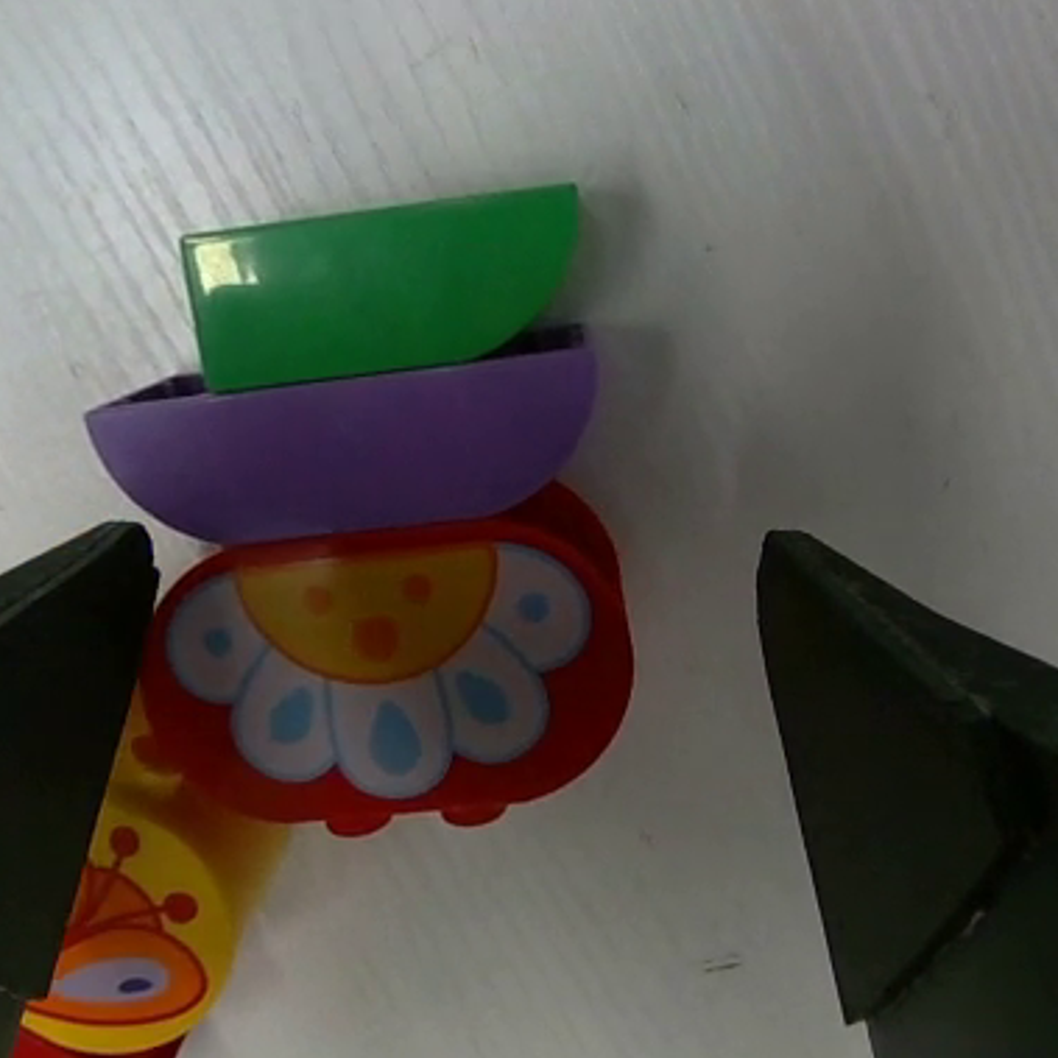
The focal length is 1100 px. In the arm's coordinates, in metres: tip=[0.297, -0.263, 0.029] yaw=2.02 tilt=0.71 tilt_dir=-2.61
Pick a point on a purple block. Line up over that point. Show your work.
Purple block: pixel (450, 442)
Where the gripper would land: (450, 555)
Gap right in the picture ≈ 0.001 m
Gap up in the picture ≈ 0.018 m
Picture right, in the arm's axes = (cos(yaw), sin(yaw)) = (cos(2.02), sin(2.02)) = (-0.434, 0.901)
Picture up, in the arm's axes = (-sin(yaw), cos(yaw)) = (-0.901, -0.434)
Move = gap right × picture right + gap up × picture up = 0.001 × (-0.434, 0.901) + 0.018 × (-0.901, -0.434) = (-0.017, -0.007) m
New position = tip + move = (0.297, -0.263) + (-0.017, -0.007) = (0.280, -0.270) m
Distance to move = √((-0.017)² + (-0.007)²) = 0.018 m
Lined up to begin with (within 0.02 m)? 0.018 < 0.02, so yes
